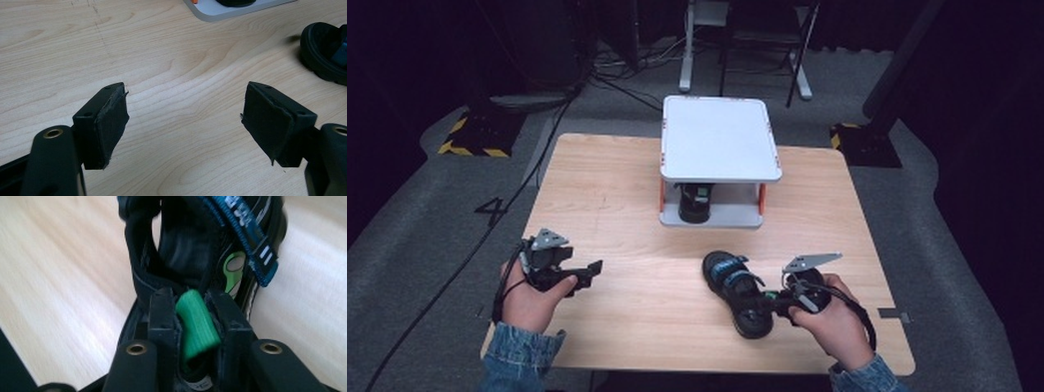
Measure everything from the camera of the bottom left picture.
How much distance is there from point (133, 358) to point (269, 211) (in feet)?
0.379

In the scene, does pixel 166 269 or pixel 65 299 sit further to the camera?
pixel 65 299

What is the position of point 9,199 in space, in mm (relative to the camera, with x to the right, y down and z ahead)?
(-176, -102, 263)

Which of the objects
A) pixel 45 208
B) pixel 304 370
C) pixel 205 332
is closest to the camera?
pixel 304 370

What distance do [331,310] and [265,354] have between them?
11.3 cm

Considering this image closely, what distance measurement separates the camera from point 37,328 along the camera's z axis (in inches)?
7.89

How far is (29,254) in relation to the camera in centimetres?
22.9

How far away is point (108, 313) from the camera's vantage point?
7.48 inches

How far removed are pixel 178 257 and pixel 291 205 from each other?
100mm

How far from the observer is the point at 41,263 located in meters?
0.222

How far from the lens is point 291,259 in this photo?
17.1 cm

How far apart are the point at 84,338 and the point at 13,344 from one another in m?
0.065

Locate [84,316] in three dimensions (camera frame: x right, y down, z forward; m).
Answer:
(-0.069, 0.018, 0.194)

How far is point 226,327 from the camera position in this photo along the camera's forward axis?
0.076 metres

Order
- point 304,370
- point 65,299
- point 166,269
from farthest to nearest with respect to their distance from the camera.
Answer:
point 65,299 > point 166,269 > point 304,370

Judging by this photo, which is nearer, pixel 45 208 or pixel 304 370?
pixel 304 370

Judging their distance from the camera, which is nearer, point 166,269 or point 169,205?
point 169,205

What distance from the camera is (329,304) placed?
15.6 centimetres

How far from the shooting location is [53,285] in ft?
0.691

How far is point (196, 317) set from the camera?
0.085 m

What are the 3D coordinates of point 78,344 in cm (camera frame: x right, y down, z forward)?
(-7.1, 3.8, 18.7)

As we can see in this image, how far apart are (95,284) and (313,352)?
16.1 centimetres
